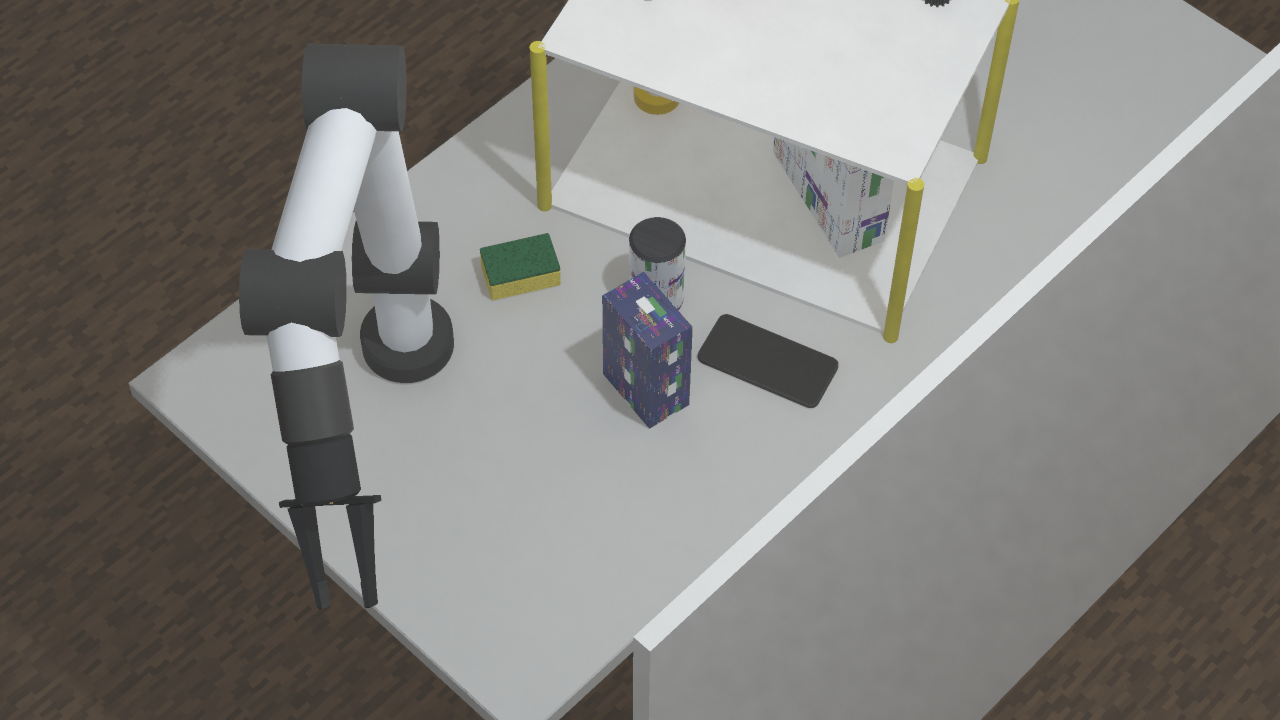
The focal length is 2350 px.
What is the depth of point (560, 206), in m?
2.890
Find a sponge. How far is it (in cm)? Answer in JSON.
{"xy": [520, 266], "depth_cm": 280.3}
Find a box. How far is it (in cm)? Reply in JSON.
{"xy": [646, 349], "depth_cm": 259.3}
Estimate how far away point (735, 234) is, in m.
2.867
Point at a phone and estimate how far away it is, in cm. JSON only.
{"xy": [768, 360], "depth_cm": 276.2}
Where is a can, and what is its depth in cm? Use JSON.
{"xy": [659, 256], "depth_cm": 270.5}
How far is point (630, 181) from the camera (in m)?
2.913
